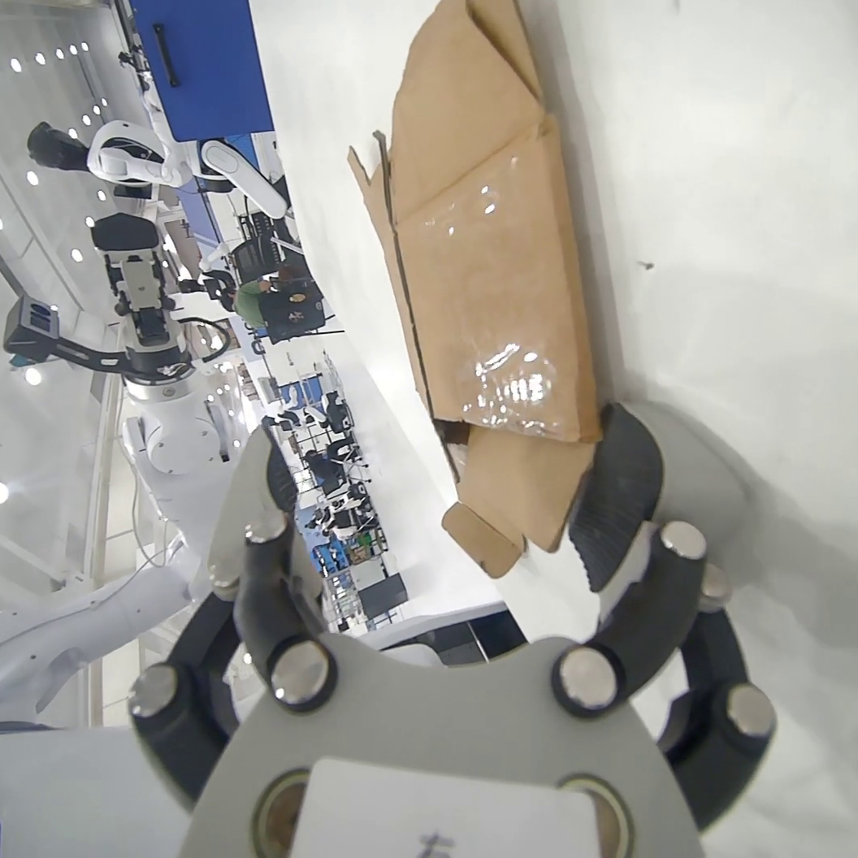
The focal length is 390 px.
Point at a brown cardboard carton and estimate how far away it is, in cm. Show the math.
Position in the image: (469, 195)
Endpoints: (422, 27), (556, 544)
Size in the image = √((556 - 422)² + (544 - 27)²) = 534 px
True size ≈ 15.6 cm
Distance from the camera = focal length × true size / size in the image = 390 × 15.6 / 534 = 11.4 cm
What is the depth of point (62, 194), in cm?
515.6
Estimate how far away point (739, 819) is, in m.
0.110
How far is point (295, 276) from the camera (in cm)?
395.8
